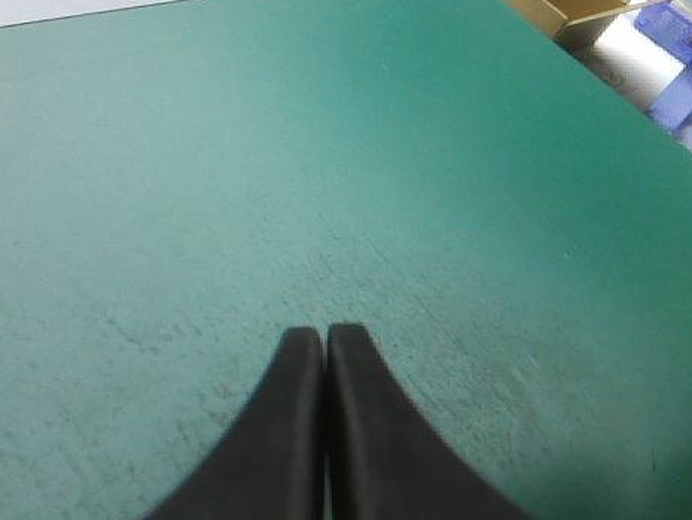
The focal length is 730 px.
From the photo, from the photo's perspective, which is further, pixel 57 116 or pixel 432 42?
pixel 432 42

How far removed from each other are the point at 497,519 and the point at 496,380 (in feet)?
1.438

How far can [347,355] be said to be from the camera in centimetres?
10.5

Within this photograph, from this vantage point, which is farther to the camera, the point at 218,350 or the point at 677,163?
the point at 677,163

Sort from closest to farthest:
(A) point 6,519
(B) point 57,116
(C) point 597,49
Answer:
(A) point 6,519 < (B) point 57,116 < (C) point 597,49

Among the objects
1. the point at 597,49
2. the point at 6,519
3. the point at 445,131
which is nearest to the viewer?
the point at 6,519

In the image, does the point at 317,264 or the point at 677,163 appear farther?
the point at 677,163

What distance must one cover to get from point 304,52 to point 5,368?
1.345 ft

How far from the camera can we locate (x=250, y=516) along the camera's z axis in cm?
7.0

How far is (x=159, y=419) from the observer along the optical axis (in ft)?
1.267

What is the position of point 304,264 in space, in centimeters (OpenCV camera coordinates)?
(-2.8, 0.3, 49.7)

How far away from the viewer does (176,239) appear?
0.466 metres

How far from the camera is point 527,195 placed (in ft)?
2.157

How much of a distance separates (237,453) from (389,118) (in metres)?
0.593

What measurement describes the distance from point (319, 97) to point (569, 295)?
26.3cm

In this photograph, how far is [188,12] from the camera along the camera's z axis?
640 millimetres

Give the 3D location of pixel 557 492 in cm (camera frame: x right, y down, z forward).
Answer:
(12.4, 13.5, 45.7)

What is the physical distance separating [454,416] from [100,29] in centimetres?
40.1

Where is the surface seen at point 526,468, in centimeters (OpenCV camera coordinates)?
(10.6, 12.3, 46.0)

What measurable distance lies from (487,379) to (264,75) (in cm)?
31.3

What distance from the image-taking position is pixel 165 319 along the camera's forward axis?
0.425 metres

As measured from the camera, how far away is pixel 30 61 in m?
0.519

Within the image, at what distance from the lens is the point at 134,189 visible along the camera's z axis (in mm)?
478
